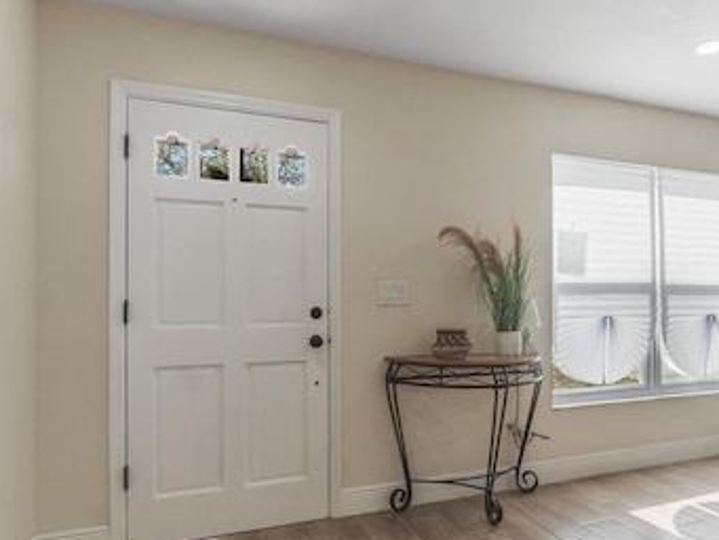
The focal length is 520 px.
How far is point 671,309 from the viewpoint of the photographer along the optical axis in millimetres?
3537

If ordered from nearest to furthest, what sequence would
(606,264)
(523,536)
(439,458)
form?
(523,536) < (439,458) < (606,264)

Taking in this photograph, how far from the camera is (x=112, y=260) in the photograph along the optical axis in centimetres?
253

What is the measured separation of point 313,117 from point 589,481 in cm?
274

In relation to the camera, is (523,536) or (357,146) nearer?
(523,536)

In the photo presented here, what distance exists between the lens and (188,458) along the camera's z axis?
8.32 feet

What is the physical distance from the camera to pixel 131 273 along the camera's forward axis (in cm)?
256

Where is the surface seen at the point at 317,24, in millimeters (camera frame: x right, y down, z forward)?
(-176, -1183, 2685)

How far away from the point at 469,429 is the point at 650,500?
1.11 metres

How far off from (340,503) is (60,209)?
1.93m

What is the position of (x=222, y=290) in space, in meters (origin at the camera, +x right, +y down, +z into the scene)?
(-0.65, 0.12, 2.65)

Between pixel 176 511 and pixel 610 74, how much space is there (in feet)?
11.1

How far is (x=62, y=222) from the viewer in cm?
249

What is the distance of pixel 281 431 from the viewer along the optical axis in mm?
2658

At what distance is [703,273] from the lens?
3630 millimetres

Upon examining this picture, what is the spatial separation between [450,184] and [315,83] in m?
0.92

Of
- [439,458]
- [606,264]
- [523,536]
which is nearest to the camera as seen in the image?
[523,536]

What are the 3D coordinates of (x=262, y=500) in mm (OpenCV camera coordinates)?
(-467, 1175, 2600)

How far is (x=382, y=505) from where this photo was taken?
2746 mm

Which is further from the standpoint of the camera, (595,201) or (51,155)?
(595,201)

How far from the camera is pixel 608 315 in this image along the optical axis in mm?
3379

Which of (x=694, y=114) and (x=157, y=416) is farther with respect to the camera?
(x=694, y=114)

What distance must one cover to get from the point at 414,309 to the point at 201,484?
1399 millimetres
